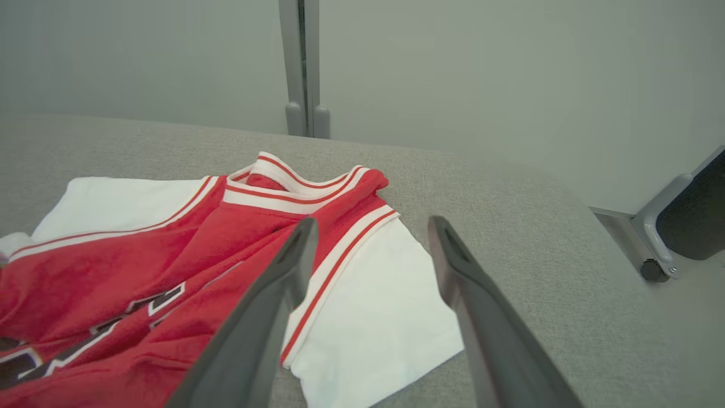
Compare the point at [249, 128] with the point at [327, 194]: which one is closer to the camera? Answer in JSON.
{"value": "point at [327, 194]"}

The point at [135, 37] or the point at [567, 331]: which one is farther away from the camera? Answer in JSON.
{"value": "point at [135, 37]"}

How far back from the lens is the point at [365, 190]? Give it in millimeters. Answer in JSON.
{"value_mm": 265}

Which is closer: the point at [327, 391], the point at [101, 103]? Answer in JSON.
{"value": "point at [327, 391]"}

